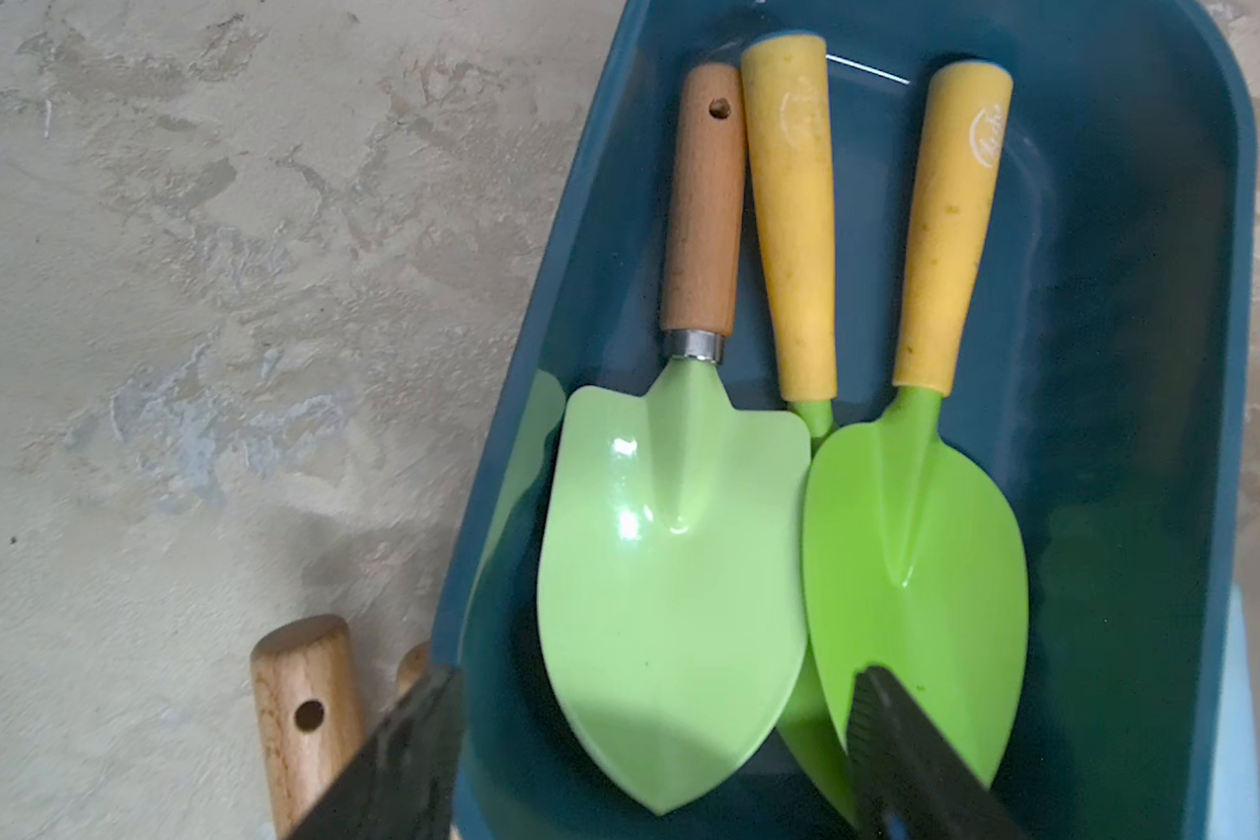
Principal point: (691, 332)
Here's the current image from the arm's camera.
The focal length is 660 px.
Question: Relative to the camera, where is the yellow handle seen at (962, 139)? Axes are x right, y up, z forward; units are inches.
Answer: (3.5, 2.1, 8.1)

